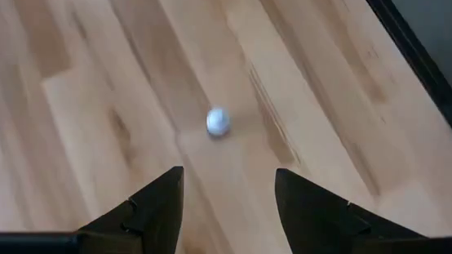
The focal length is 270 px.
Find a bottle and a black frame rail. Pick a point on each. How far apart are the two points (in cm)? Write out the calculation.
Bottle: at (217, 122), depth ≈ 19.7 cm
Black frame rail: at (430, 68), depth ≈ 24.1 cm
Offset in the image plane ≈ 20.4 cm
Depth offset = 24.1 − 19.7 = 4.4 cm
Total distance = √(offset in the image plane² + depth offset²) = √(20.4² + 4.4²) = 20.9 cm
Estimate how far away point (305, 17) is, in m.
0.25
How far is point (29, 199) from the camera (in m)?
0.22
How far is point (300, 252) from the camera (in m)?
0.09
